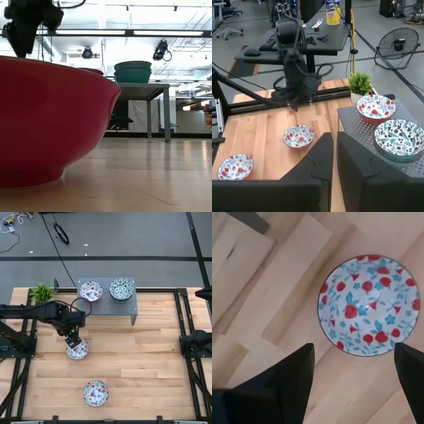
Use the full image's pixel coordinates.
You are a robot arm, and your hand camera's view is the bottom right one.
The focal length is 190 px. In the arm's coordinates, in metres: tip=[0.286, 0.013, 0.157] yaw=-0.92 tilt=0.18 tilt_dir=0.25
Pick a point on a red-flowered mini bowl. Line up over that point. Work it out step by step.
Red-flowered mini bowl: pixel (370, 305)
Going straight down, the gripper lands at: (339, 313)
Offset right in the image ≈ 0.044 m
Offset up in the image ≈ 0.009 m
Image right, in the arm's axes = (cos(yaw), sin(yaw)) = (cos(-0.92), sin(-0.92)) = (0.606, -0.796)
Image up, in the arm's axes = (-sin(yaw), cos(yaw)) = (0.796, 0.606)
Move = offset right × image right + offset up × image up = 0.044 × (0.606, -0.796) + 0.009 × (0.796, 0.606) = (0.034, -0.030) m
Target = tip + move = (0.286, 0.013) + (0.034, -0.030) = (0.320, -0.017) m
Length of the move = √(0.034² + (-0.030)²) = 0.045 m
Already lined up (within 0.02 m)? 0.045 ≥ 0.02, so no
